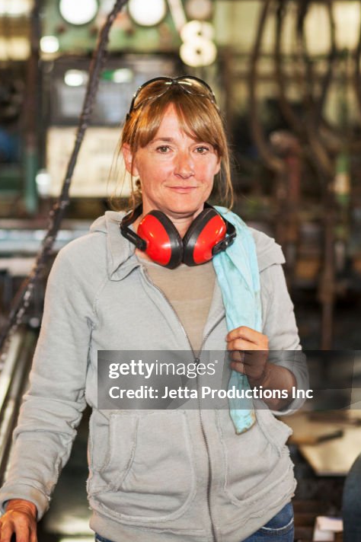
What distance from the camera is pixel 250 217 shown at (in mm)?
5859

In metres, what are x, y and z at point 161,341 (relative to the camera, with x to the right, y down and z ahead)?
(-0.03, 0.13, 1.66)

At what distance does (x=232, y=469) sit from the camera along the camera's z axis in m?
1.64

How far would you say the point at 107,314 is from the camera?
166 cm

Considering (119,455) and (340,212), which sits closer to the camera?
(119,455)

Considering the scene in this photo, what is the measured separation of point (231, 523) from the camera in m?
1.64

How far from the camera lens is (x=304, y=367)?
68.0 inches

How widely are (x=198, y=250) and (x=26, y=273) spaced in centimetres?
274

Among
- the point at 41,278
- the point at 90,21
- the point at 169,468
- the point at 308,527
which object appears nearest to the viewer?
the point at 169,468

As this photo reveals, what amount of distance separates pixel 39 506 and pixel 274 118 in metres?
10.2

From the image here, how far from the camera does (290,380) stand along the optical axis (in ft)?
5.51

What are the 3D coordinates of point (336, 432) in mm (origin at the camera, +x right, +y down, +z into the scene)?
(696, 720, 4004)

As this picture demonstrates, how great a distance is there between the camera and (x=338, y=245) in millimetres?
5812

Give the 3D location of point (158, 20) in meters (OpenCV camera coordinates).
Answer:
(-0.15, -1.71, 6.00)

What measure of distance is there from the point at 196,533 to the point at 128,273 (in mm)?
492

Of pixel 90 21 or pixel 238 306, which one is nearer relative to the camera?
pixel 238 306

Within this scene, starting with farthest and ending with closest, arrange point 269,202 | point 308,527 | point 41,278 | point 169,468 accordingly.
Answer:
point 269,202 → point 41,278 → point 308,527 → point 169,468

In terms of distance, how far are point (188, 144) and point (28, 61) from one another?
4.06 metres

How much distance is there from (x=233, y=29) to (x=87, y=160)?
10.6 m

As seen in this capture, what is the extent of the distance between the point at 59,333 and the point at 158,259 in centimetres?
24

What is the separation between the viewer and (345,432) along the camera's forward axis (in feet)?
13.1

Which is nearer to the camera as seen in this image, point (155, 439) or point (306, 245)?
point (155, 439)

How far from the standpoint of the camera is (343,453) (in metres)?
3.71
